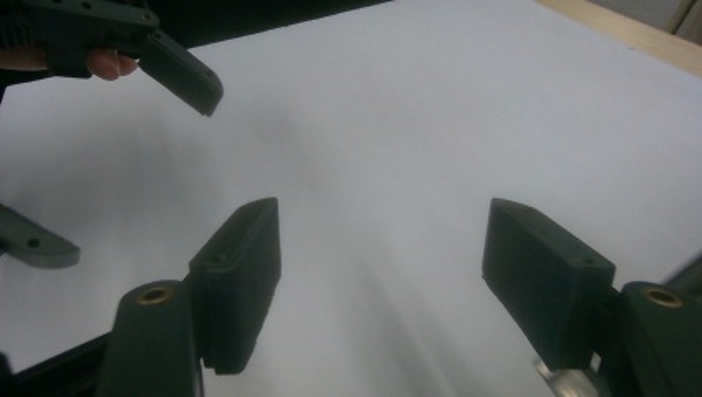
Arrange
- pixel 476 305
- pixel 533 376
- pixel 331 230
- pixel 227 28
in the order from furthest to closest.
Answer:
1. pixel 227 28
2. pixel 331 230
3. pixel 476 305
4. pixel 533 376

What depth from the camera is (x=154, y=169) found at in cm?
23.7

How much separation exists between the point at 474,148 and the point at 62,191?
266mm

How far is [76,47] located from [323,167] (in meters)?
0.135

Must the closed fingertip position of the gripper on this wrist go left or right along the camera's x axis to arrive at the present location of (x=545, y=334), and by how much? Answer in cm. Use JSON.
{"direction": "right", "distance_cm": 3.2}

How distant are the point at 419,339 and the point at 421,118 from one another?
159mm

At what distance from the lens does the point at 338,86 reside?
0.954ft

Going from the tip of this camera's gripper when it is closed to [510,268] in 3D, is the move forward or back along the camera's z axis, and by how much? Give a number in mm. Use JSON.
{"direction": "back", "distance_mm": 25}

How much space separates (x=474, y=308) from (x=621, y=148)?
0.515 ft

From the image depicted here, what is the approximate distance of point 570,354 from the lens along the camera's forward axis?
0.071m

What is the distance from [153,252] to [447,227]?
0.522 ft

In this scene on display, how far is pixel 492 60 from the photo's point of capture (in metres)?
0.307

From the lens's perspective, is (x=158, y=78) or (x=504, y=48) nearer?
(x=158, y=78)

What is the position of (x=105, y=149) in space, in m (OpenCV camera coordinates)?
(-0.173, -0.035, 0.253)

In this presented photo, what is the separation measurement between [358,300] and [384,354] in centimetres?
2.7

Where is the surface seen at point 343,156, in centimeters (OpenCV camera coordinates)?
(-0.4, -2.8, 23.6)

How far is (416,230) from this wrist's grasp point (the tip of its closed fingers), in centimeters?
8.6

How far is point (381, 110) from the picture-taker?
268 mm

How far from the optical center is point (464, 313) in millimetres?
162

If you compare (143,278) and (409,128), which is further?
(409,128)

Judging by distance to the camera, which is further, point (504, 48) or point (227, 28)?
point (227, 28)

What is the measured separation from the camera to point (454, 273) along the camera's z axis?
0.176 meters

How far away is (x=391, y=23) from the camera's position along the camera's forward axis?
1.186 ft

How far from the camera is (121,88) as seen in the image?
0.999 feet

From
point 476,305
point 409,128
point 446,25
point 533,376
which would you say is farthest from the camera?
point 446,25

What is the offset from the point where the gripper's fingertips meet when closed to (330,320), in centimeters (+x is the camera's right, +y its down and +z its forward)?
(-1.8, 4.9, 5.1)

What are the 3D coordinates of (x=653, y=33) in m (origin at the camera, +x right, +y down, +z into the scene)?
(0.296, -0.161, 0.350)
